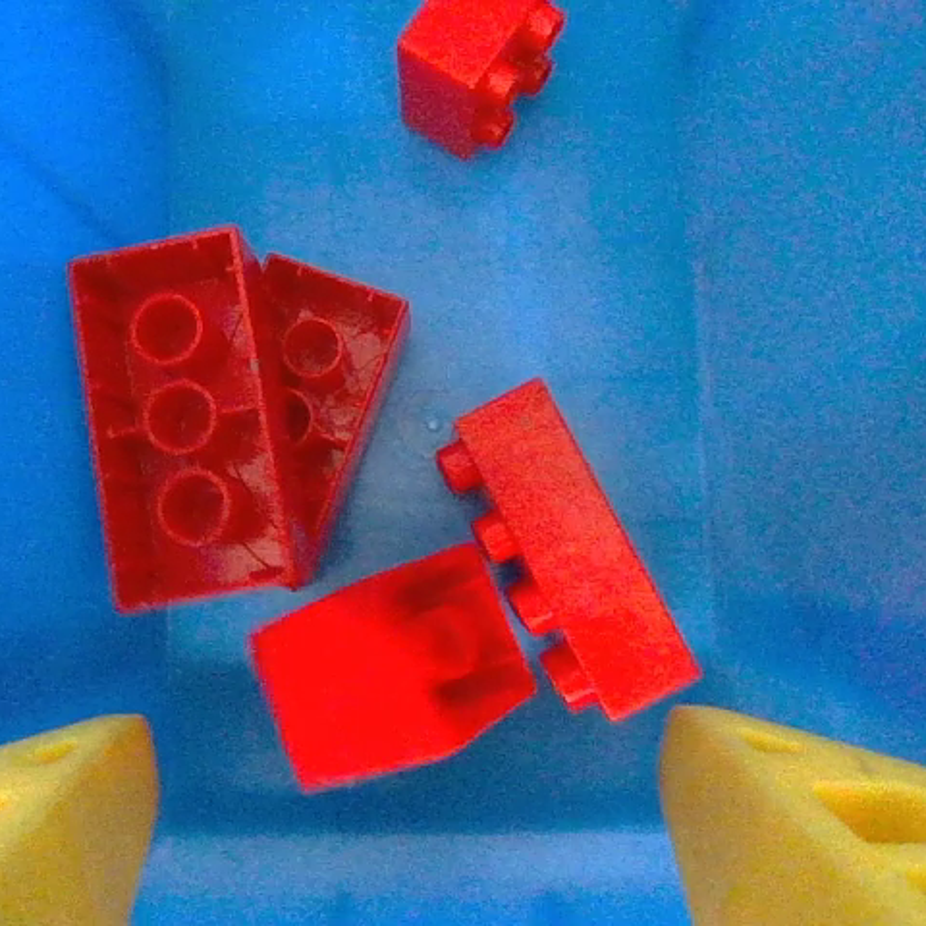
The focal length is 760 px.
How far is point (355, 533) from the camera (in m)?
0.174
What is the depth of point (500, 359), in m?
0.176
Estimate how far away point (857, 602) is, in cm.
12.1
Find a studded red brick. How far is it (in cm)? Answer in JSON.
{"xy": [571, 548], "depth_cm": 14.0}
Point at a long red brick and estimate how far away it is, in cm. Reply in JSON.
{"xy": [176, 446], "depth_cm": 13.5}
